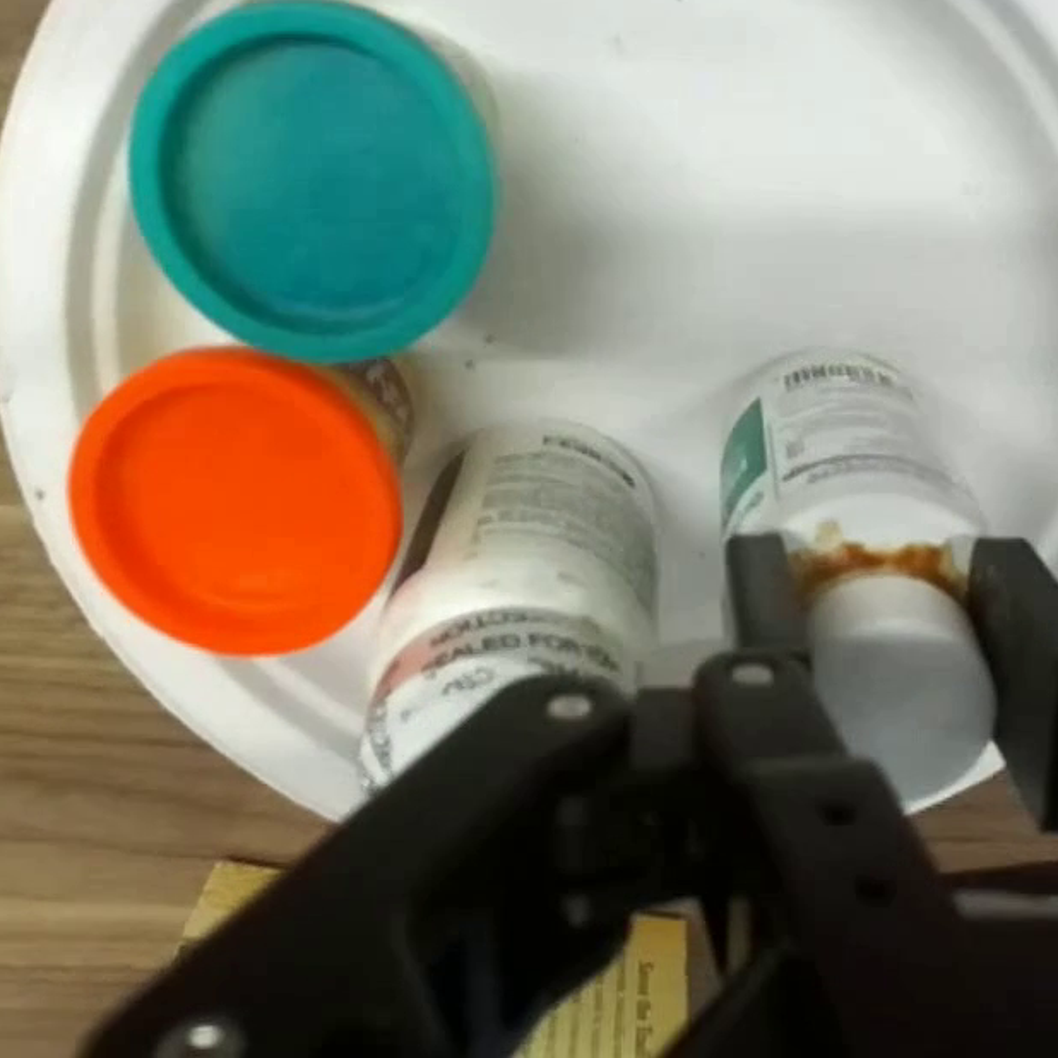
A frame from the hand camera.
Distance of the white plate at <752, 166> relative to the teal-lidded jar at <312, 178>? Use centimetres.
=> Around 8.2 centimetres.
Not the length, the width: how wide is the orange-lidded jar at <238, 504>? Use centimetres.
=> Around 5.1 centimetres.
Which is further into the scene, the green label or the teal-lidded jar at <312, 178>?
=> The green label.
camera to the orange-lidded jar at <238, 504> distance pls
Use centimetres.
=> Around 19.6 centimetres.
How far into the scene is the white plate, counting from the camera? Use centimetres.
=> Around 22.4 centimetres.
